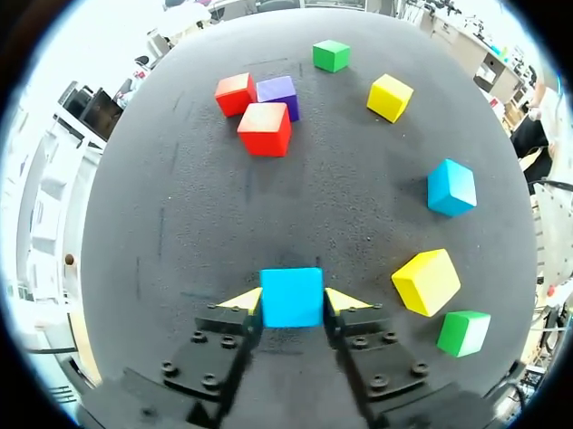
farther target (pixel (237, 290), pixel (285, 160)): Pixel (285, 160).
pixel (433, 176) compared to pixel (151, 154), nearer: Pixel (433, 176).
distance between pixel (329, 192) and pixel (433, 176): 3.4 inches.
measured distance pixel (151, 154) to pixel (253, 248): 6.6 inches.
